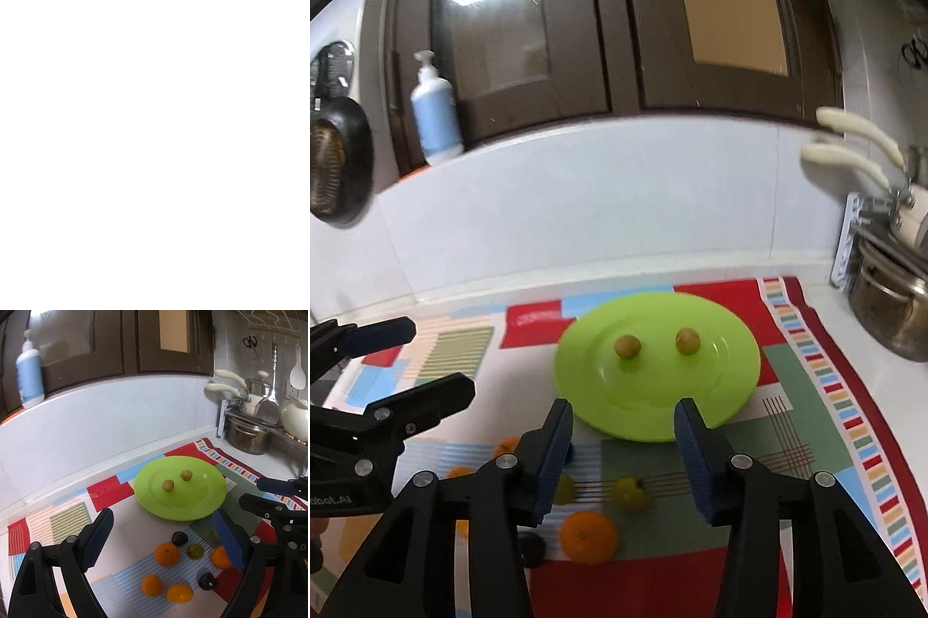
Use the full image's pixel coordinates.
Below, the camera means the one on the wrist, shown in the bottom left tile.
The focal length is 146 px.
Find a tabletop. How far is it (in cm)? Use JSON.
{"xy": [272, 462], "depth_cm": 43.4}
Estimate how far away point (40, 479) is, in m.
0.256
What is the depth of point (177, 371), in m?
0.406
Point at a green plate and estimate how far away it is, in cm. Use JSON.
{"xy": [196, 503], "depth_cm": 30.3}
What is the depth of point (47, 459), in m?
0.251
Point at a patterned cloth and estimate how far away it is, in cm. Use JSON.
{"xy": [108, 490], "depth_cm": 33.8}
